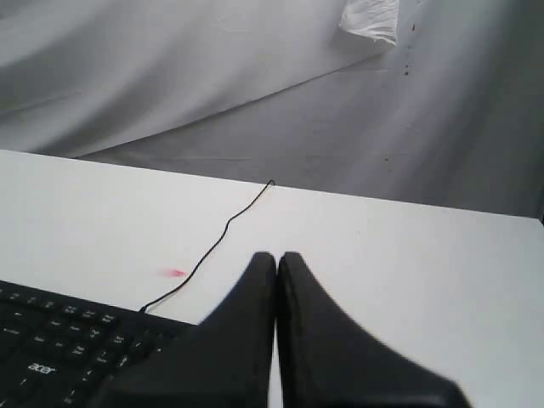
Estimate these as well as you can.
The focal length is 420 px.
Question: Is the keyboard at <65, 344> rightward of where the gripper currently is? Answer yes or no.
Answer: no

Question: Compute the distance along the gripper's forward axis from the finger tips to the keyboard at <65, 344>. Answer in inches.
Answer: roughly 7.1 inches

